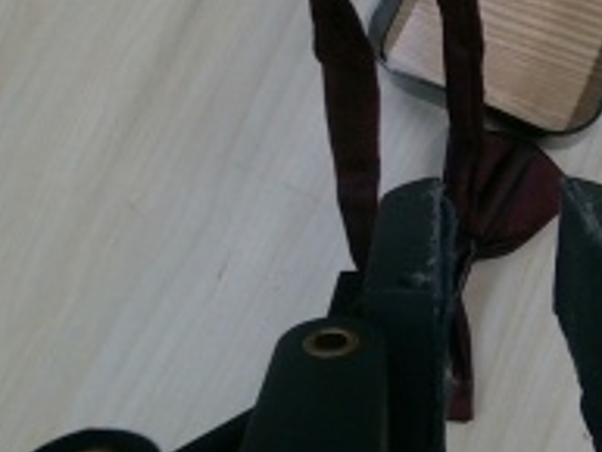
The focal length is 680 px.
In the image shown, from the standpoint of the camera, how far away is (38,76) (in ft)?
1.142

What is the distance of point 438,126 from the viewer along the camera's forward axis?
0.941 ft

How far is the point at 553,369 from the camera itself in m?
0.262

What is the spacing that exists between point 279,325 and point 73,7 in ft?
0.602

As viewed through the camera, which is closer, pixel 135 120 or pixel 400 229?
pixel 400 229

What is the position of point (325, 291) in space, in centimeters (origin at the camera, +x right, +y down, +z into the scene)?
(1.2, 2.8, 29.3)

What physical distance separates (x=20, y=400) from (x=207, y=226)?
0.112 m

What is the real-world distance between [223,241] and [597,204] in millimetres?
232

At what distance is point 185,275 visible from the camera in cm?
31.3

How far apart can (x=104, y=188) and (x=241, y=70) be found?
3.23 inches

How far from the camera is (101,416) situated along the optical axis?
12.53 inches

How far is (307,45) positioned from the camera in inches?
12.17

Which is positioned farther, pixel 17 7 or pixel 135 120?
pixel 17 7

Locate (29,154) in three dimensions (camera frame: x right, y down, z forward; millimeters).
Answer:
(-123, -34, 344)

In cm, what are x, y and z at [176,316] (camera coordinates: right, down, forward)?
(-5.2, 3.9, 31.3)

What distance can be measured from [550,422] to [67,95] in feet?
0.861

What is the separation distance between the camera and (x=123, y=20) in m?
0.338

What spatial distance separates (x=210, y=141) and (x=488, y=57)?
12.9cm

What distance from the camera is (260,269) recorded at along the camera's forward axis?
303 mm

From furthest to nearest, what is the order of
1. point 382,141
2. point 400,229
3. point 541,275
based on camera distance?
point 382,141 > point 541,275 > point 400,229

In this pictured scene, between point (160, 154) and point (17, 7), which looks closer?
point (160, 154)

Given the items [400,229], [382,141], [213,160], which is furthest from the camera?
[213,160]

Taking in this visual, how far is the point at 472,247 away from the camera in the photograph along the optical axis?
0.864 feet
